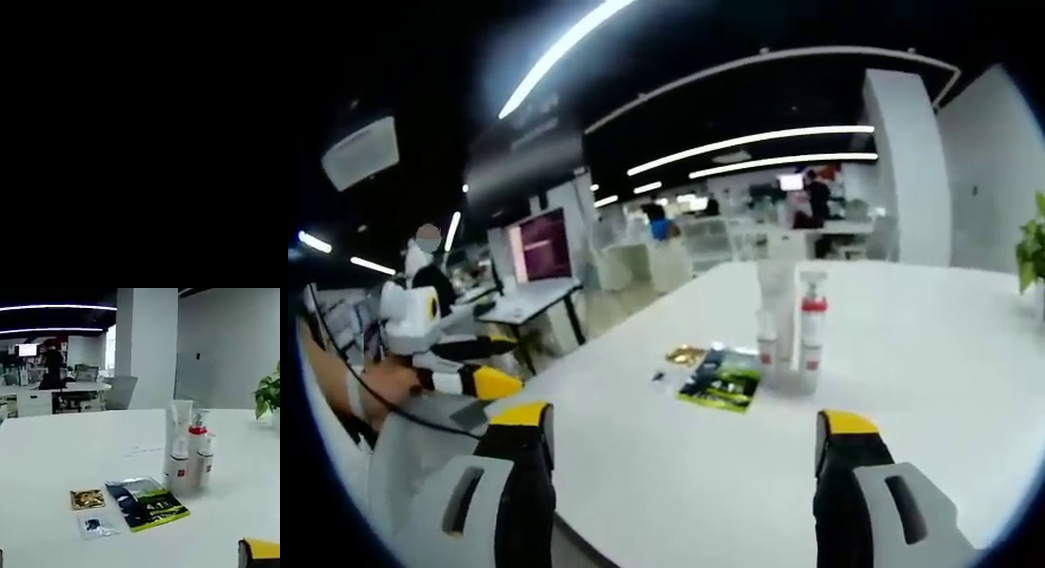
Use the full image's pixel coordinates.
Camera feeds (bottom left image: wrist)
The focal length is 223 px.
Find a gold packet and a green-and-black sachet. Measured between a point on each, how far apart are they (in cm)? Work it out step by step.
Gold packet: pixel (86, 500), depth ≈ 41.2 cm
Green-and-black sachet: pixel (147, 503), depth ≈ 40.1 cm
Gap in the image plane ≈ 11.5 cm
Depth gap = 41.2 - 40.1 = 1.1 cm
Distance = √(gap in the image plane² + depth gap²) = √(11.5² + 1.1²) = 11.6 cm
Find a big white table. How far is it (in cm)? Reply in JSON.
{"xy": [94, 559], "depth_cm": 27.5}
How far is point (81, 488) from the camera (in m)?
0.452
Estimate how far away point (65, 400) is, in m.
2.669
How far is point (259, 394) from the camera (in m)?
1.022
